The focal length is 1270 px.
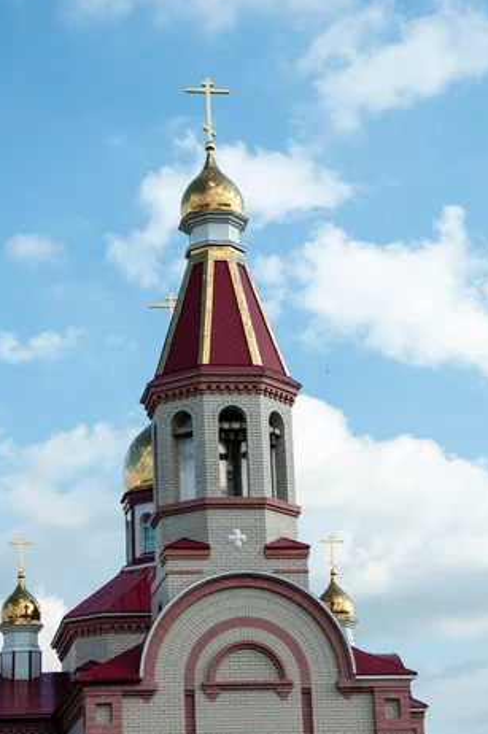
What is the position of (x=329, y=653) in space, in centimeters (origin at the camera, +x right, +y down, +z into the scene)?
(141, 470, 2061)

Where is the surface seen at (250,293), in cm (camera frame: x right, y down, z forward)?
(12, -137, 2359)

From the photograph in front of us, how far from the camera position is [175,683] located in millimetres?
20021

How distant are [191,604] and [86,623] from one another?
6538 millimetres

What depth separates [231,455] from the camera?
22429 millimetres

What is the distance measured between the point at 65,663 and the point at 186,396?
9061 millimetres

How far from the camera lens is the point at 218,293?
2311 centimetres

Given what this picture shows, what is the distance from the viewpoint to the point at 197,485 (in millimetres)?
21546

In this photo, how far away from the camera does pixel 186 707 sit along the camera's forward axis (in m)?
19.9

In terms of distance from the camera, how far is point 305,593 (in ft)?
67.9

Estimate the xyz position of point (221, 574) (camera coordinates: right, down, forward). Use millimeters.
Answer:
(-361, 3370, 20476)

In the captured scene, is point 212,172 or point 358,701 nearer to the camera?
point 358,701

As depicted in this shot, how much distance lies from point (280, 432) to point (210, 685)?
4.77 meters

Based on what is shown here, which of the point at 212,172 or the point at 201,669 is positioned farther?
the point at 212,172

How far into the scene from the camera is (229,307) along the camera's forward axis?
2300 cm

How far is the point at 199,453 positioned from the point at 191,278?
366 cm

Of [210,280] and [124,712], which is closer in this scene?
[124,712]

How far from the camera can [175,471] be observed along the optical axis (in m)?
22.1

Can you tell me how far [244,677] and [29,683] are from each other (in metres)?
8.76

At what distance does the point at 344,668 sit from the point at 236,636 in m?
1.85

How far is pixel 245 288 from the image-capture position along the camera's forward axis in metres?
23.6
